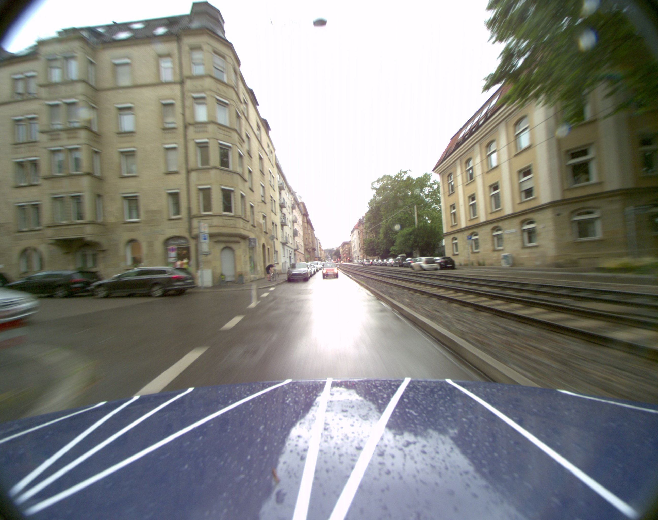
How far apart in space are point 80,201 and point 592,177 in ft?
120

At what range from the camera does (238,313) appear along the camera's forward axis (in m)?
7.82

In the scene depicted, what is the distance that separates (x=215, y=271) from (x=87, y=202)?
9.56 meters

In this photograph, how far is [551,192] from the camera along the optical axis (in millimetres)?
16763

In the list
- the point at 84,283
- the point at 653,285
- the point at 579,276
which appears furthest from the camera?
the point at 84,283

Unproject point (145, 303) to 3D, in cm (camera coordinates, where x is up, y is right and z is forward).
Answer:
(-179, -804, 1004)

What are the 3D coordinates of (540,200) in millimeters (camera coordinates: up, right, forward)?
(4744, 16182, 17824)

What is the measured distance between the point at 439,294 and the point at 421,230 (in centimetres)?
3313

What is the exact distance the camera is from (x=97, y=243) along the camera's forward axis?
52.3ft

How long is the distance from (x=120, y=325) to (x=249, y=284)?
35.9 feet

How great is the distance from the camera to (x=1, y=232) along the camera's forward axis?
16.8 meters

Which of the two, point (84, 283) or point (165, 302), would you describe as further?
point (84, 283)

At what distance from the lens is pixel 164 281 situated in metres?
11.2

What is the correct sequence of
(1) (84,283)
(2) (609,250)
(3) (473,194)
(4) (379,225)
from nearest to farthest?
(1) (84,283) < (2) (609,250) < (3) (473,194) < (4) (379,225)

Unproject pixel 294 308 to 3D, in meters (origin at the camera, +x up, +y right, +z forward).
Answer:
(-1.68, -1.32, 8.44)

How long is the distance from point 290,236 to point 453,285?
32798 mm

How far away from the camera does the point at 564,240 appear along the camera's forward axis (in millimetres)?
16402

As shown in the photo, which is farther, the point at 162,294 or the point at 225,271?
the point at 225,271

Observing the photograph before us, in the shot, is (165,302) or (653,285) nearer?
(653,285)

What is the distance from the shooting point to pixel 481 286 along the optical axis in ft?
31.3

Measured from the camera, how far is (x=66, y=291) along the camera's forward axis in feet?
37.8

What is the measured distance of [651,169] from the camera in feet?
49.3

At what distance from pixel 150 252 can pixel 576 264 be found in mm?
29262
